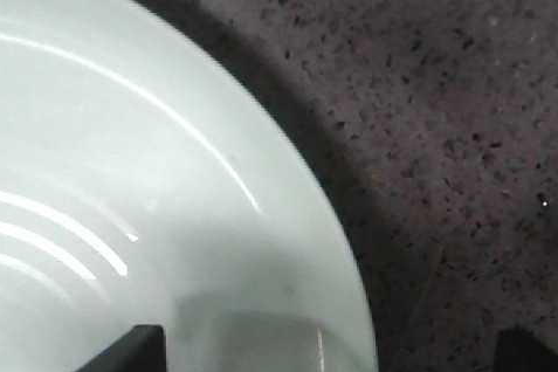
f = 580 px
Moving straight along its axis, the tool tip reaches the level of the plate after 0.030 m.
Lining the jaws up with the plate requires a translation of 0.047 m left and 0.029 m up.
